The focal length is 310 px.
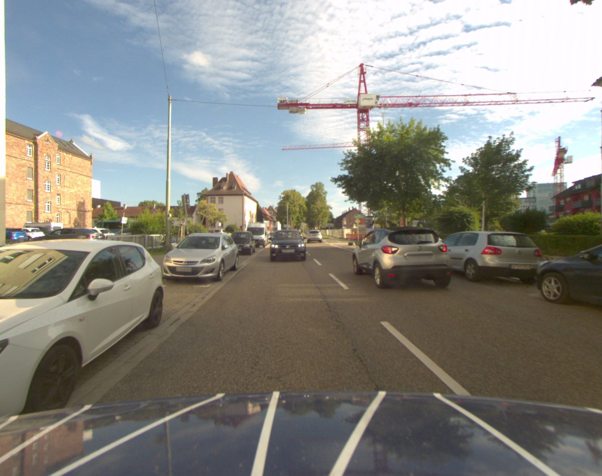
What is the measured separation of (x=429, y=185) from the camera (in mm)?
27504

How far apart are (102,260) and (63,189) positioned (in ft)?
230

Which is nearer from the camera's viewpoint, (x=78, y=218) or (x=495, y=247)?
(x=495, y=247)

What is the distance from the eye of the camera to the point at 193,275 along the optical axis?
8675 millimetres

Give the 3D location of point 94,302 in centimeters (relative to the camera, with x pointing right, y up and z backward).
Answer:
(-208, -65, -299)

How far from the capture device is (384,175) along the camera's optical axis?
26.6 meters

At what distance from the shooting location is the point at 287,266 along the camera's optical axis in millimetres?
14088

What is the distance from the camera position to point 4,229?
10.9 m

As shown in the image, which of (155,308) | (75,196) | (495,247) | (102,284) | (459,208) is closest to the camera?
(102,284)

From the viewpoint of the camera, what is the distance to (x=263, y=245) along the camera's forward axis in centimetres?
3029

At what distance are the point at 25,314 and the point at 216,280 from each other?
6.71m

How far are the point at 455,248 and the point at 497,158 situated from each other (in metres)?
11.0

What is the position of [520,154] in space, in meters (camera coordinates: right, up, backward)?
(10.42, 3.99, -15.89)

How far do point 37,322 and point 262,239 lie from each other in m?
27.9

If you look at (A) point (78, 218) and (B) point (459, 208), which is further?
(A) point (78, 218)

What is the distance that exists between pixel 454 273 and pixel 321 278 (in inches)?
178

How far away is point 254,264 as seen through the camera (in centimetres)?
1565

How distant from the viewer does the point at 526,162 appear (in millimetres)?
15862

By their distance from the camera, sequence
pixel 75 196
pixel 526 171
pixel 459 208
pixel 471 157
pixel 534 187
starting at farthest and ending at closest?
pixel 75 196
pixel 459 208
pixel 471 157
pixel 526 171
pixel 534 187

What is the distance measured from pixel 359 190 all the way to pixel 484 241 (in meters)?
18.1

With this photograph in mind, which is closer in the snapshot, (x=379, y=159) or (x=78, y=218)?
(x=379, y=159)

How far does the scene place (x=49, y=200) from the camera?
5377 centimetres

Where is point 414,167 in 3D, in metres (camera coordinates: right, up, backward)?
(8.66, 5.49, -25.03)
